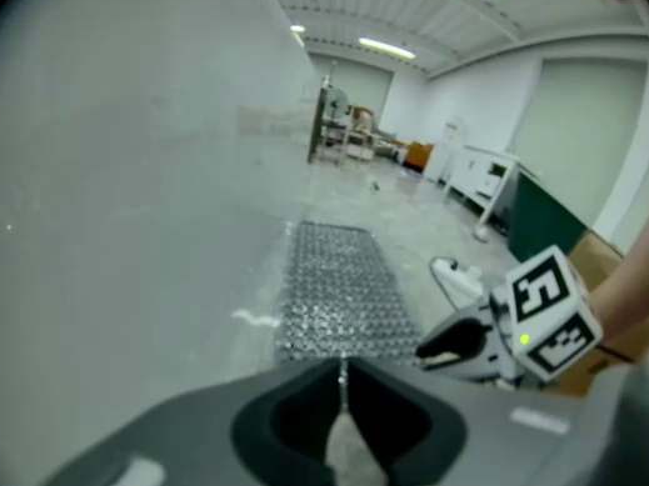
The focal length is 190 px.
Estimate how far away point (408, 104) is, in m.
4.220
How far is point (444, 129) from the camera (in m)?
2.925
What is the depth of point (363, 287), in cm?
56.0
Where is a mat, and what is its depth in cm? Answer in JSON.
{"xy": [342, 290], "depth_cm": 53.0}
